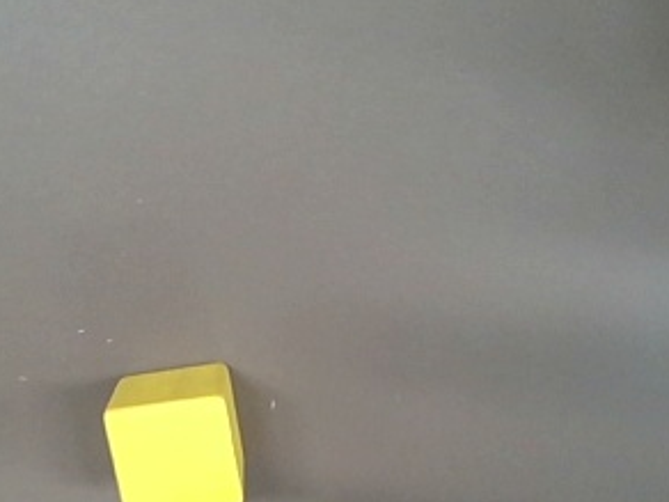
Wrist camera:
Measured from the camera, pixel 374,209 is 15.0 inches away.
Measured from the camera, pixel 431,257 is 15.2 inches away.
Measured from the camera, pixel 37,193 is 14.4 inches away.
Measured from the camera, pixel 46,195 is 14.4 inches away.
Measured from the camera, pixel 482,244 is 15.3 inches away.
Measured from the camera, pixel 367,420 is 15.6 inches away.
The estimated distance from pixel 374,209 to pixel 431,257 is 1.3 inches.
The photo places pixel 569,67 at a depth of 15.0 inches.
